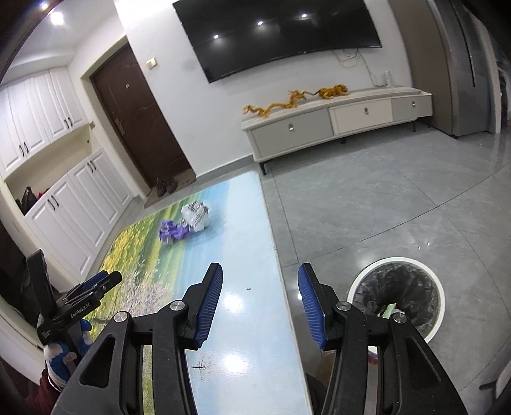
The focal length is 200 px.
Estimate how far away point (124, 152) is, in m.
2.05
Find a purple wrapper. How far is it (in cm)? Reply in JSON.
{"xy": [172, 232], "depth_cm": 41.7}
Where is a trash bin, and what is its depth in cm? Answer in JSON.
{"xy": [398, 295], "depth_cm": 39.7}
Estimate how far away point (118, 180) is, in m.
2.03
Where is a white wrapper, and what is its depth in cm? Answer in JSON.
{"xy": [195, 216], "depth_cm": 41.1}
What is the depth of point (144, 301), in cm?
32.1
